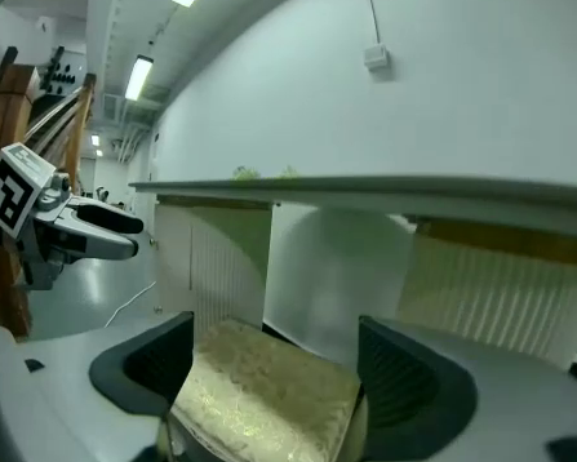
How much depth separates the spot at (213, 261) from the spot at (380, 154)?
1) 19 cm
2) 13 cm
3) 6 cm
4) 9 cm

2

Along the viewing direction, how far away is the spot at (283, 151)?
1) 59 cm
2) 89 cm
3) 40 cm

2

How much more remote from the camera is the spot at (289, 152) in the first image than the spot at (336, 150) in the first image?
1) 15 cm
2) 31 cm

1

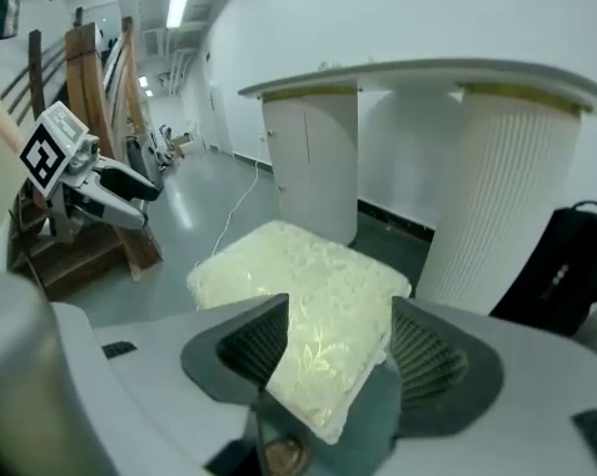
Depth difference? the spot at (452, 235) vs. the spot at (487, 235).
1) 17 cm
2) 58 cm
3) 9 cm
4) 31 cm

3

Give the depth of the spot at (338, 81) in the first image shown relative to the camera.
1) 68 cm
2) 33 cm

1

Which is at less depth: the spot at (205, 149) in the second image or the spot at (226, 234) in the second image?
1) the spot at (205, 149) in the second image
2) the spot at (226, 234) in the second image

2

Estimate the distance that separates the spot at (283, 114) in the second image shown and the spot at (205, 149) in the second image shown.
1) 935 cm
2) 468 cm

2

